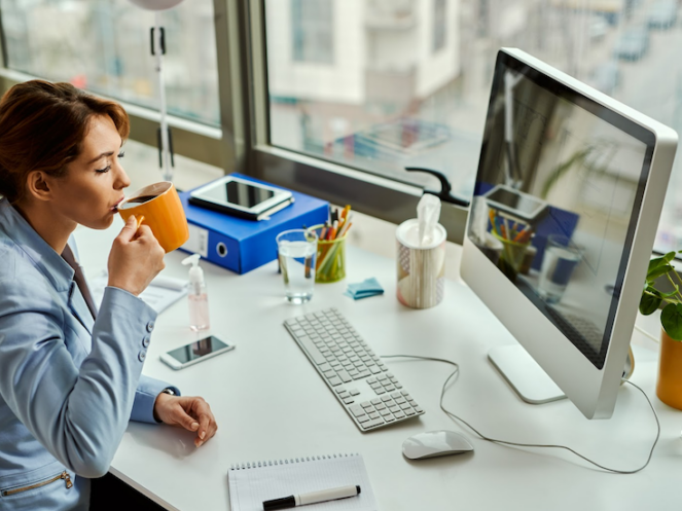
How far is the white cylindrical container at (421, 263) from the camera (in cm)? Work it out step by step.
Edges: (416, 218), (411, 307)
Real size ≈ 18.5 cm
Size in pixels = √((416 - 411)² + (307 - 218)²) = 89 px
Focal length ≈ 760 px
Depth = focal length · real size / size in pixels = 760 · 18.5 / 89 = 158.0 cm
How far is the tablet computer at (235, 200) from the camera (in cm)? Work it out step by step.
Edges: (189, 197), (294, 200)
Real size ≈ 26.2 cm
Size in pixels = √((294 - 189)² + (200 - 197)²) = 105 px
Depth = focal length · real size / size in pixels = 760 · 26.2 / 105 = 189.6 cm
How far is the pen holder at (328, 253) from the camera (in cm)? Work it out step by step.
Edges: (322, 224), (329, 282)
Real size ≈ 13.1 cm
Size in pixels = √((329 - 322)² + (282 - 224)²) = 58 px
Depth = focal length · real size / size in pixels = 760 · 13.1 / 58 = 171.7 cm
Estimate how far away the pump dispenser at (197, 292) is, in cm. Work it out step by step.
Edges: (191, 255), (200, 330)
Real size ≈ 15.4 cm
Size in pixels = √((200 - 191)² + (330 - 255)²) = 76 px
Depth = focal length · real size / size in pixels = 760 · 15.4 / 76 = 154.0 cm
